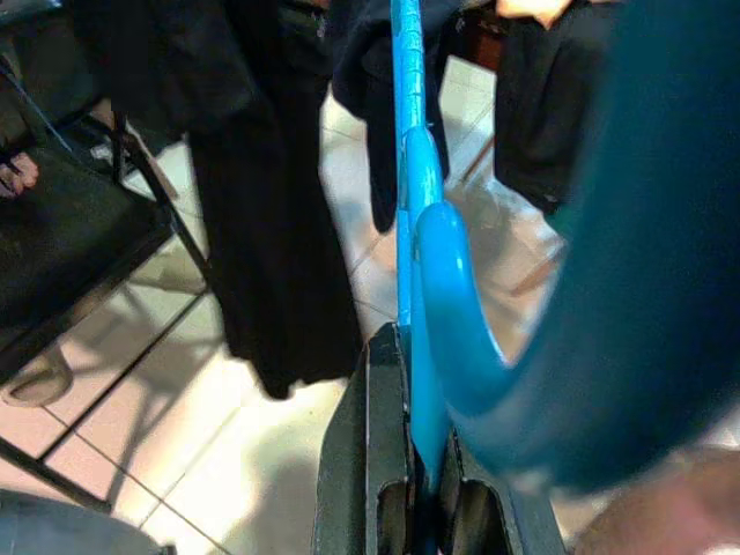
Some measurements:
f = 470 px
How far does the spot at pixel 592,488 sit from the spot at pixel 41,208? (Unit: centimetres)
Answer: approx. 97.0 centimeters
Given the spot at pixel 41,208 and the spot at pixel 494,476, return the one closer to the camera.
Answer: the spot at pixel 494,476
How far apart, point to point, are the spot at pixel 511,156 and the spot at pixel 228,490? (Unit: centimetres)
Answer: approx. 75.2 centimeters
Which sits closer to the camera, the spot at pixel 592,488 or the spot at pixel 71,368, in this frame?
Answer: the spot at pixel 592,488
